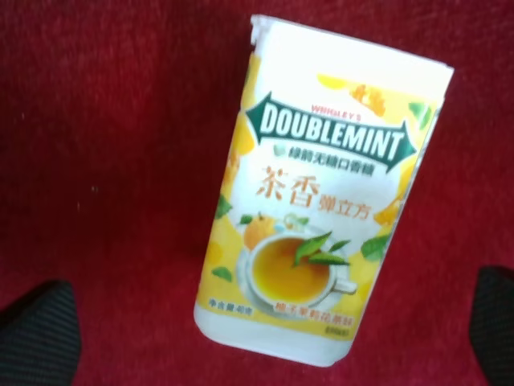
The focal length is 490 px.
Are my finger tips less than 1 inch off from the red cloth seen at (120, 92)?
No
